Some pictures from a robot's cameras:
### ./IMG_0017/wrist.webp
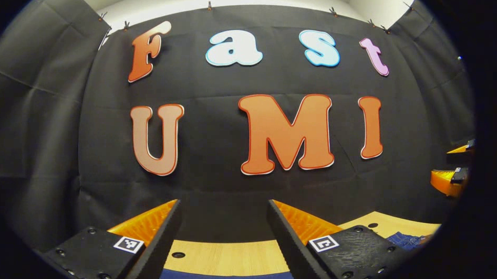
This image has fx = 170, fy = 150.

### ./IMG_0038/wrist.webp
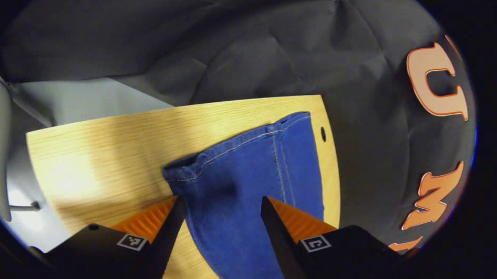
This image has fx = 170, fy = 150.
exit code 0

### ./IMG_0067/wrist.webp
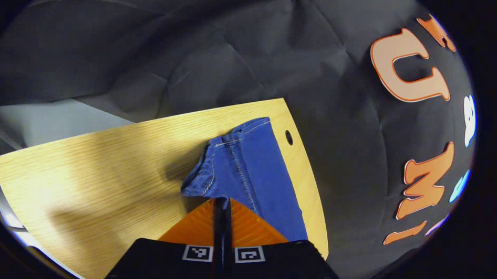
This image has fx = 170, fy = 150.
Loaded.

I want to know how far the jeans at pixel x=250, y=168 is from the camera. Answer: 12.0 inches
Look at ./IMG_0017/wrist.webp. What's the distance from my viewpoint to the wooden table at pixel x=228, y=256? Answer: 21.9 inches
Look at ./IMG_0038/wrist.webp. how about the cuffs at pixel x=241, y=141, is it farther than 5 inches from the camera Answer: yes
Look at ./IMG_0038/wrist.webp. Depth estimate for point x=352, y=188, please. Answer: 25.4 inches
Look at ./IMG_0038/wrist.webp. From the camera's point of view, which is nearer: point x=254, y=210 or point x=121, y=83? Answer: point x=254, y=210
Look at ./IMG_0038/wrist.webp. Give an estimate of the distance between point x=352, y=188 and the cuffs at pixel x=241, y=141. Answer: 27.9 inches
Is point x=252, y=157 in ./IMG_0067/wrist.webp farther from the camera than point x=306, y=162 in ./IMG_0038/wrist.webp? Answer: no
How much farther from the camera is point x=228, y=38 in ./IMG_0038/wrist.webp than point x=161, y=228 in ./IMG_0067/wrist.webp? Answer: 17.0 inches
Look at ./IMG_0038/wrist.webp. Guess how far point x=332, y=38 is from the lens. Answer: 19.2 inches
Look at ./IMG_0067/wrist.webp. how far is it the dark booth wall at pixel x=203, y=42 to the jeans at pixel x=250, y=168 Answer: 22.6 inches
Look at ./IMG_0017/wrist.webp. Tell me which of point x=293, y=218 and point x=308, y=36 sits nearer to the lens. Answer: point x=293, y=218
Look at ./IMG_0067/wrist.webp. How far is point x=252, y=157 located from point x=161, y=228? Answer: 8.7 inches
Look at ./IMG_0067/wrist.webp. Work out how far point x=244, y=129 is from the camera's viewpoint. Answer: 13.0 inches
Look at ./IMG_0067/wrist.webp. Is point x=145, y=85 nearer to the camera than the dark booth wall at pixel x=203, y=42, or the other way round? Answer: the dark booth wall at pixel x=203, y=42
